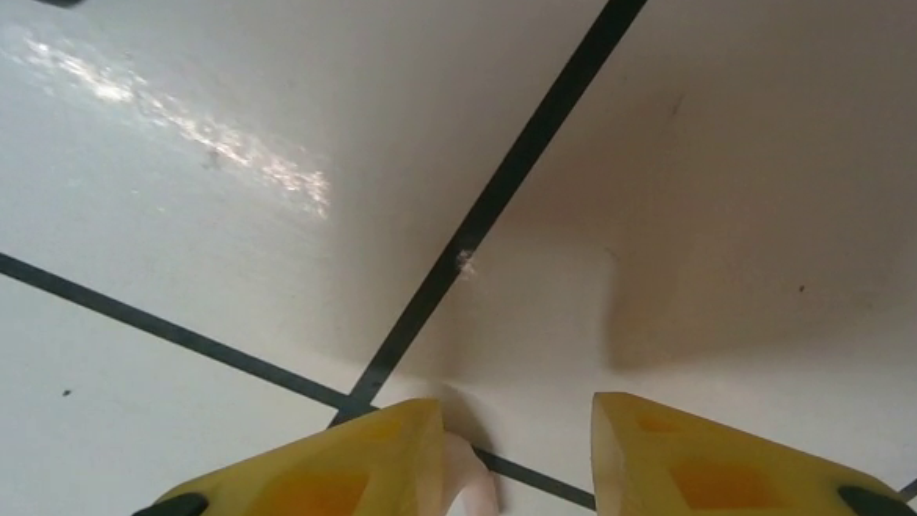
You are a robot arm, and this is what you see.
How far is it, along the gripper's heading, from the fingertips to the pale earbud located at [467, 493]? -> 0.7 cm
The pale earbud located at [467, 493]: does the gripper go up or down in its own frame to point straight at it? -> Down
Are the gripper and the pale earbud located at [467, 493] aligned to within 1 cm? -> No
